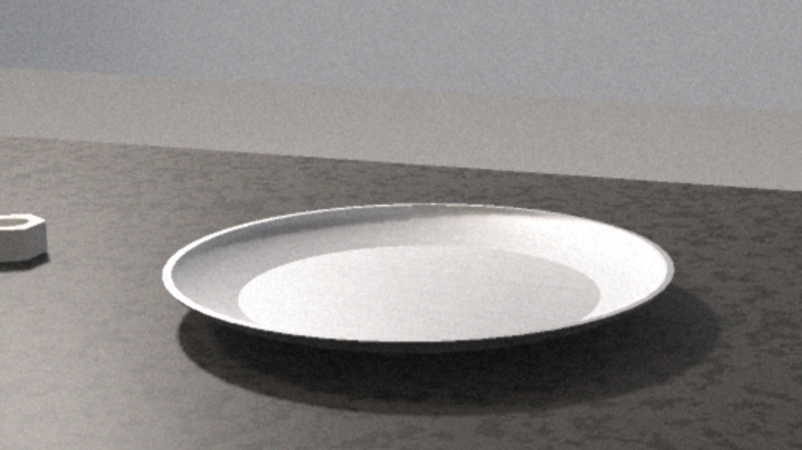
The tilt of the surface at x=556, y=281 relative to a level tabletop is 0°.
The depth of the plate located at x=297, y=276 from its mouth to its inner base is 0.9 centimetres.
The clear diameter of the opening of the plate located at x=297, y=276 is 13.7 centimetres.
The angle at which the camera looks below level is 14°.
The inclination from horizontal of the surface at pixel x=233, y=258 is 23°.
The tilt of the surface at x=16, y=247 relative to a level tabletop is 90°.
